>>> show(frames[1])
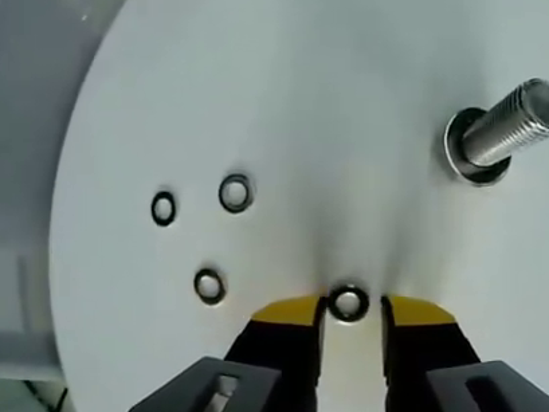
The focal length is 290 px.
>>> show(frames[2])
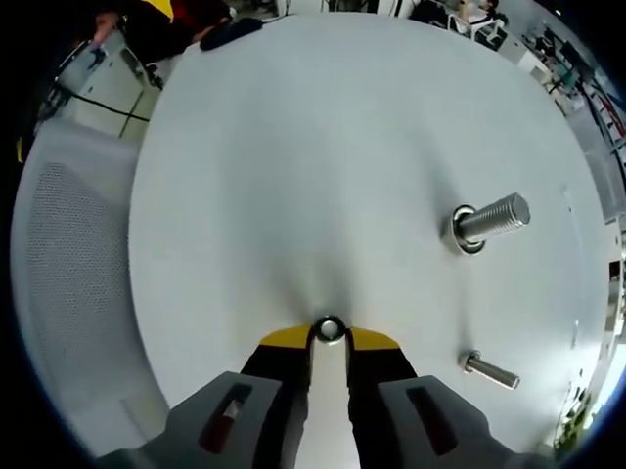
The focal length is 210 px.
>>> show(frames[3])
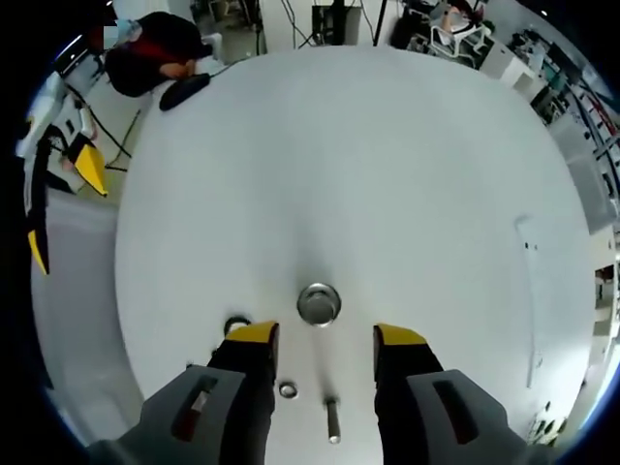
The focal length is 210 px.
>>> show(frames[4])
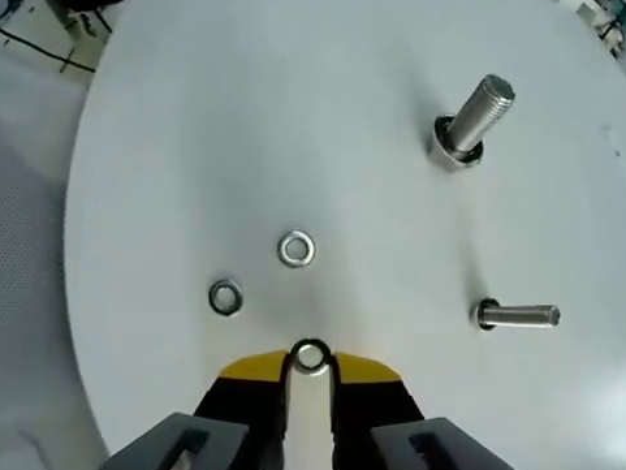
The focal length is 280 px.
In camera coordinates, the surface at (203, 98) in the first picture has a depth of 15.1 centimeters.
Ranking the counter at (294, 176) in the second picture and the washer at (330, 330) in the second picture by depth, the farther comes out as the counter.
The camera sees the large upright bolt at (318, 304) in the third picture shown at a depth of 11.6 centimeters.
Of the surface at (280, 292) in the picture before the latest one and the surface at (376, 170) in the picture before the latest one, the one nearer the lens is the surface at (280, 292) in the picture before the latest one.
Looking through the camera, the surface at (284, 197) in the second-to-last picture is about 20.5 centimeters away.
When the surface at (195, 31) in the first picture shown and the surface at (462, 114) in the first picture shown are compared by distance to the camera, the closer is the surface at (462, 114) in the first picture shown.
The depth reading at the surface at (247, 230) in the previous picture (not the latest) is 19.6 centimeters.
